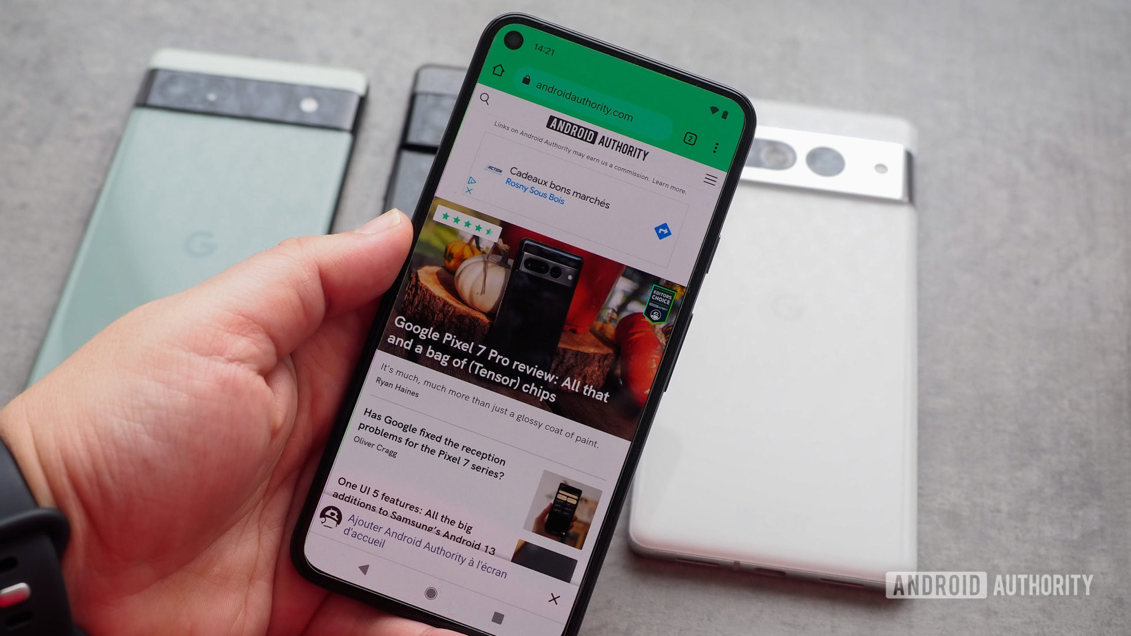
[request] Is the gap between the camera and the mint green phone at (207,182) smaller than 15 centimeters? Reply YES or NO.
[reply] NO
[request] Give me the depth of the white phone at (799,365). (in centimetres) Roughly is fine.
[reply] about 26 centimeters
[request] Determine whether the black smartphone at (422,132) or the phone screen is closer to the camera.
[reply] the phone screen
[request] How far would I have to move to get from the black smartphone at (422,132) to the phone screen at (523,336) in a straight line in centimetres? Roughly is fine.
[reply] about 10 centimeters
